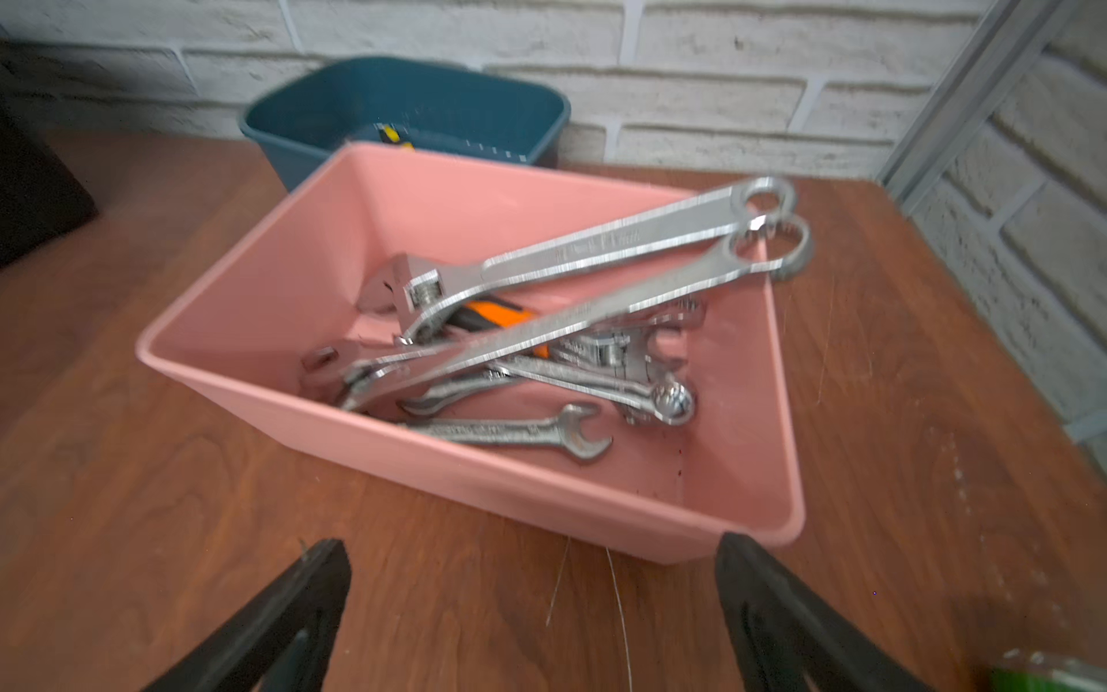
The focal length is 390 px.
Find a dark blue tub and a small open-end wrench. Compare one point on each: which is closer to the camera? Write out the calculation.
Dark blue tub: at (419, 101), depth ~ 39.4 cm
Small open-end wrench: at (514, 432), depth ~ 20.7 cm
Comparison: 20.7 < 39.4
Closer: small open-end wrench
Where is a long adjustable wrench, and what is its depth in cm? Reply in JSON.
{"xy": [599, 245], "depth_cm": 21.0}
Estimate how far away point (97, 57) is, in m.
0.422
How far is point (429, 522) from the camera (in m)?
0.186
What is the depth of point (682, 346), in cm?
24.6
